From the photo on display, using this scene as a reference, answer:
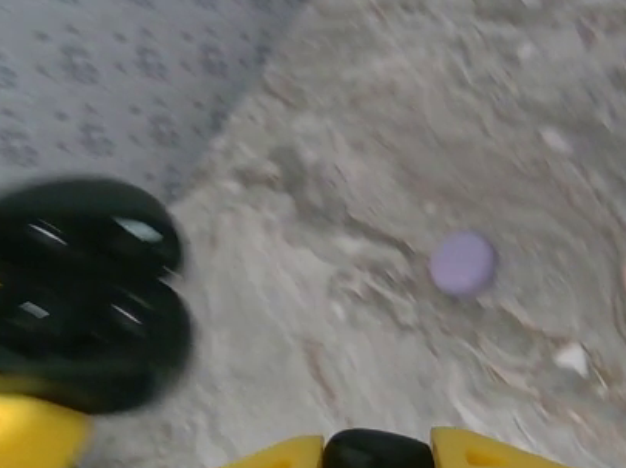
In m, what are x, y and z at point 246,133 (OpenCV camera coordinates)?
(-0.078, -0.121, 0.738)

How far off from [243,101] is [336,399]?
1.453 feet

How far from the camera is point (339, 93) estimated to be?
663mm

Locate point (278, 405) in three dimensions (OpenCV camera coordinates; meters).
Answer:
(-0.027, 0.142, 0.503)

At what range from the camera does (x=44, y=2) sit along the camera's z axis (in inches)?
26.74

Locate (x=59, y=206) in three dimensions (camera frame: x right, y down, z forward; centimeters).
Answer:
(-4.9, -0.5, 12.3)

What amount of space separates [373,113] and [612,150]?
0.830 ft

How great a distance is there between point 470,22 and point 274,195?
0.877ft

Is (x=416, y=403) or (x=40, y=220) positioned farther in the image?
(x=416, y=403)

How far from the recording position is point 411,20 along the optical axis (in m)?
0.65

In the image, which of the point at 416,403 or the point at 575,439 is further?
the point at 416,403

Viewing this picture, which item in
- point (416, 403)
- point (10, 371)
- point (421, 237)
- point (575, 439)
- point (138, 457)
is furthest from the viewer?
point (138, 457)

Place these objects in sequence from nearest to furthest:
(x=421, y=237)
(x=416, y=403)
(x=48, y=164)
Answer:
(x=416, y=403) → (x=421, y=237) → (x=48, y=164)

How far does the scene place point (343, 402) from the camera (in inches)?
18.31

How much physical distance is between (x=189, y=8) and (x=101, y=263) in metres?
0.73

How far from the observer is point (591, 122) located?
448 mm

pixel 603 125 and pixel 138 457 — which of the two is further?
pixel 138 457

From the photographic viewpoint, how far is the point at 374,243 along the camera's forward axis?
0.53m

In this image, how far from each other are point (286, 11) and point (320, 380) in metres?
0.58

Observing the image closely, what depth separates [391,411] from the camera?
0.43 meters

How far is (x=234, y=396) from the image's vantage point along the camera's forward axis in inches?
21.24

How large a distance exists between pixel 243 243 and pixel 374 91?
209mm

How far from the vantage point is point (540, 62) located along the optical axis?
51.0 centimetres
